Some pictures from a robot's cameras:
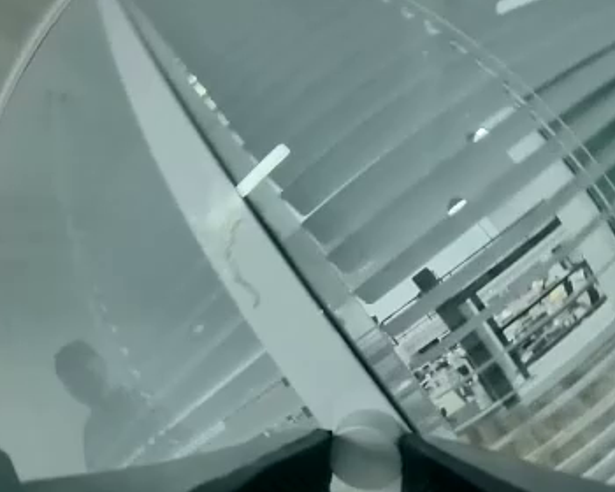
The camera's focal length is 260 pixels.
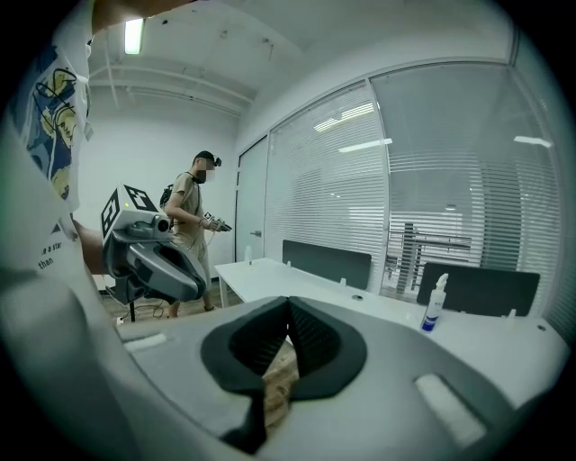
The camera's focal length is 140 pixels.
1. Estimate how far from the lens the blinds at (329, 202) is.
about 38.4 in
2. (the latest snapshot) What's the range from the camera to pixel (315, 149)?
about 41.9 in
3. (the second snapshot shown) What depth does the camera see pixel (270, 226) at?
about 58.7 in
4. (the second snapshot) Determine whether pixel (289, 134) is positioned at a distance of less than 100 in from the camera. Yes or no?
yes
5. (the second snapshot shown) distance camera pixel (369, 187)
about 30.2 in
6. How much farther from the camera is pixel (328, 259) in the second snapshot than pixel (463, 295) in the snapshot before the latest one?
33.0 in
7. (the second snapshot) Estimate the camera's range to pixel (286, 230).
about 51.4 in
